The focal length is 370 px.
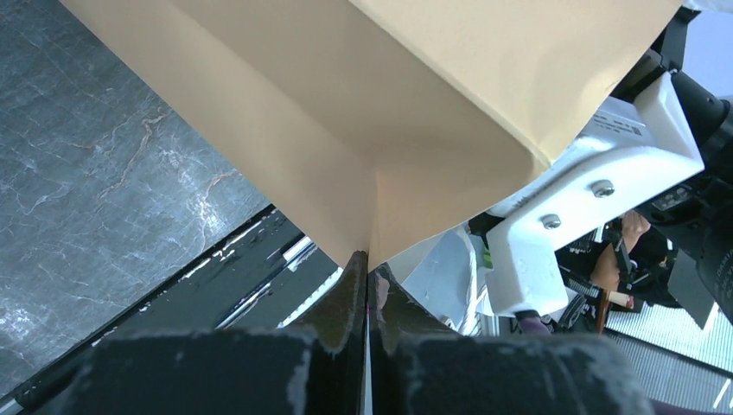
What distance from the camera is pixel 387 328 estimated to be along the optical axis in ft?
0.242

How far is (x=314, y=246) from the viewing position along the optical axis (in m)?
0.407

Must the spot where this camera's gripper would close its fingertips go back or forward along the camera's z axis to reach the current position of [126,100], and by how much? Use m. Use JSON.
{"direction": "forward", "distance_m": 0.100}

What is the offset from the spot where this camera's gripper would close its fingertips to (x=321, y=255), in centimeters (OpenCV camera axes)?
(-5.5, 3.4, 27.0)

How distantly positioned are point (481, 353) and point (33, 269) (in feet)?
0.983

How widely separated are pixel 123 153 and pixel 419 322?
0.261m

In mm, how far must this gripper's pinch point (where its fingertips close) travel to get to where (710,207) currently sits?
146

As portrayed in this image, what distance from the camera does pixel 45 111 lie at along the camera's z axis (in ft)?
0.721

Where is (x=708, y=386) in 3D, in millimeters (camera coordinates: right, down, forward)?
(2800, 1484, 3092)

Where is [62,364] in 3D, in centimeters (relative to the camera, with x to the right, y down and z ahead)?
(-21.4, 10.7, 25.5)

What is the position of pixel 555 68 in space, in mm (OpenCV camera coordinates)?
(41, -32, 84)

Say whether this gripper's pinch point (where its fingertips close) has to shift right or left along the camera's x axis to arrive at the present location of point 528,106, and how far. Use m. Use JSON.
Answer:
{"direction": "right", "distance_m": 0.037}

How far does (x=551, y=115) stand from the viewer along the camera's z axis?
8.4cm

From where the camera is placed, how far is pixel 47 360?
248mm

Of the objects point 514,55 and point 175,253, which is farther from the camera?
point 175,253

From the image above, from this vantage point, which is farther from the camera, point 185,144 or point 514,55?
point 185,144

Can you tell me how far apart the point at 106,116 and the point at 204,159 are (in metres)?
0.072

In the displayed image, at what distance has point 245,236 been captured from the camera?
1.123 ft

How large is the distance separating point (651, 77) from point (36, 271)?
0.338 meters

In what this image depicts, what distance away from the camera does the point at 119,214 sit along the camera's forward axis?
10.27 inches

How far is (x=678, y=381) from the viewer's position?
10.419ft

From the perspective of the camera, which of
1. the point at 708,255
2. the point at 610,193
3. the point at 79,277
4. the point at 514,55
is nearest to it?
the point at 514,55

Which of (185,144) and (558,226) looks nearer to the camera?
(558,226)

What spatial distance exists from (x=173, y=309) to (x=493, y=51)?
31.5cm

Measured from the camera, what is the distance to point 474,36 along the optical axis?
0.082 meters

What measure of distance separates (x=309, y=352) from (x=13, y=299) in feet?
0.959

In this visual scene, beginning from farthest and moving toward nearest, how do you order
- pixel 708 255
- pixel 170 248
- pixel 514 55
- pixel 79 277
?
pixel 170 248 → pixel 79 277 → pixel 708 255 → pixel 514 55
